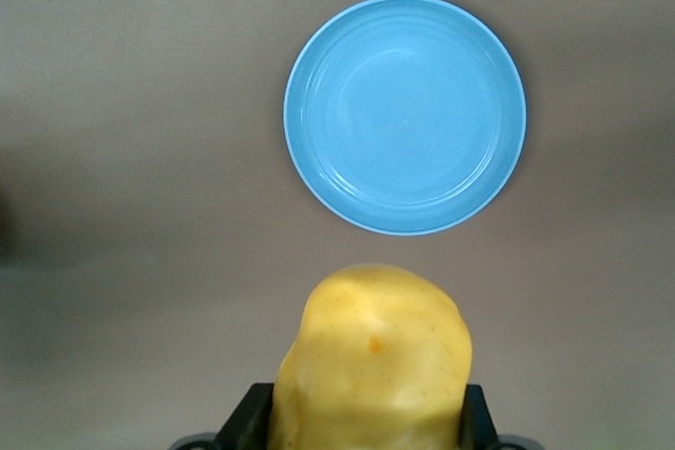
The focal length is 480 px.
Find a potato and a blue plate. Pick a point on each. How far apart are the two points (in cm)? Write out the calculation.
Potato: at (374, 372), depth ≈ 12.9 cm
Blue plate: at (404, 100), depth ≈ 40.3 cm
Gap across the image ≈ 14.9 cm
Depth gap = 40.3 - 12.9 = 27.4 cm
Straight-line distance = sqrt(gap across the image^2 + depth gap^2) = sqrt(14.9^2 + 27.4^2) = 31.2 cm
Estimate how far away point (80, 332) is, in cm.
54.3
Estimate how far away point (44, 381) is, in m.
0.579
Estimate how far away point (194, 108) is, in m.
0.423
